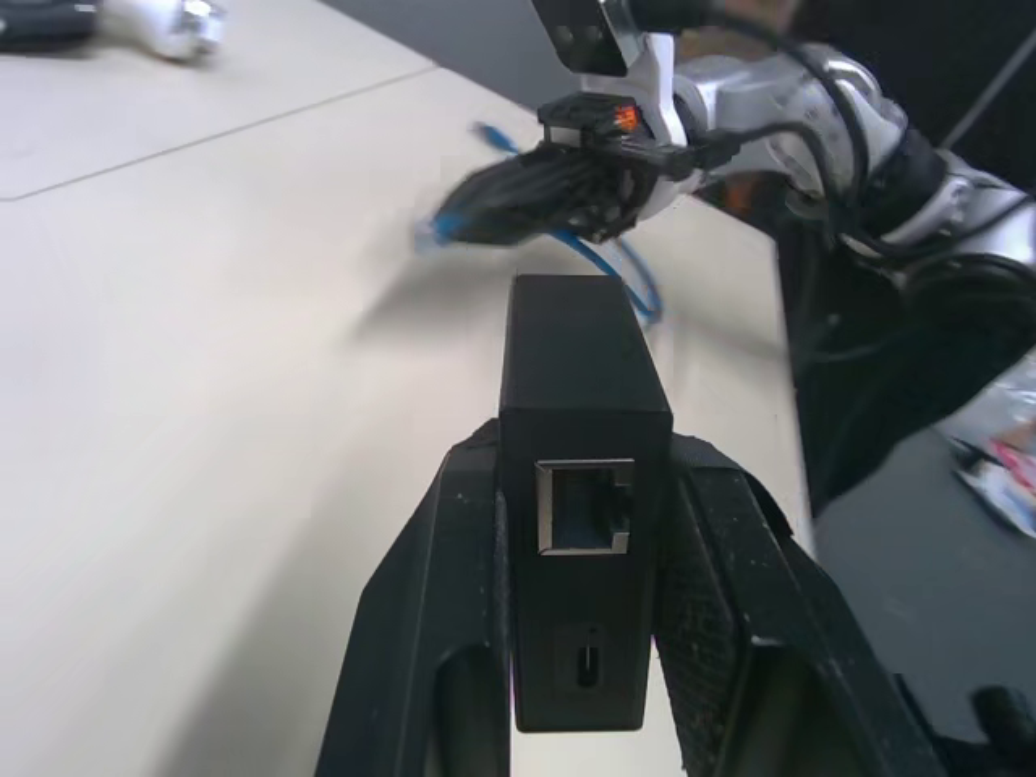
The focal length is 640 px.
Q: Jaw opening for the small black box?
A: 1.8 centimeters
Q: I'd like the distance from the camera to the small black box.
A: 7.6 centimeters
Q: What size is the small black box along its longest edge?
A: 7.4 centimeters
